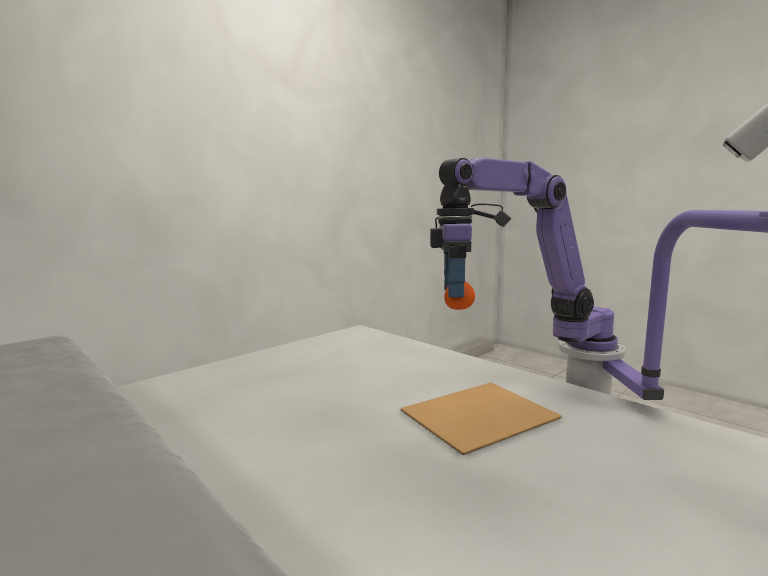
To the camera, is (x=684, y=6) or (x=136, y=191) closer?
(x=136, y=191)

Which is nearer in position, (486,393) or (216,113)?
(486,393)

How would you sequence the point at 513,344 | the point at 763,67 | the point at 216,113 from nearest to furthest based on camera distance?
the point at 216,113, the point at 763,67, the point at 513,344

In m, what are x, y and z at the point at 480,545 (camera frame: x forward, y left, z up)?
(0.608, -0.133, -0.354)

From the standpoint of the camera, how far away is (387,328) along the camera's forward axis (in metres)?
3.297

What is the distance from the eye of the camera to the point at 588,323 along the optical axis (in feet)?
3.519

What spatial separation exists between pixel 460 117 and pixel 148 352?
9.303 feet

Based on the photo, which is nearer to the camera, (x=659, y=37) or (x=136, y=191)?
(x=136, y=191)

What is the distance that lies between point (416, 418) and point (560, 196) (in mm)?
568

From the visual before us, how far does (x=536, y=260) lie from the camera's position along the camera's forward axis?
395.9 cm

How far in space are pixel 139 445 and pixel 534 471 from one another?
2.041ft

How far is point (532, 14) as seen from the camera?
3682 mm

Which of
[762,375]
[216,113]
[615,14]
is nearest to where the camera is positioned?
[216,113]

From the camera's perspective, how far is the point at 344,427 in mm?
938

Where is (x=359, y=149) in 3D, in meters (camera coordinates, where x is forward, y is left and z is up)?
(2.909, 0.161, 0.912)

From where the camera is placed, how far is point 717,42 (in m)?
2.847

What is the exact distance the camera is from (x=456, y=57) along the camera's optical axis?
3.459 m

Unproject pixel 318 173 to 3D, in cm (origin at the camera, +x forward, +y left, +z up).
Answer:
(271.3, 40.2, 70.3)

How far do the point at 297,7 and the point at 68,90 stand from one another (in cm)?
129.5

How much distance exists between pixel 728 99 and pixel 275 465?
3.518 metres

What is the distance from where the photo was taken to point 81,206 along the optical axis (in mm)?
1904

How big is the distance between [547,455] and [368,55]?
2.766m

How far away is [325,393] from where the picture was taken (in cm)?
111.0
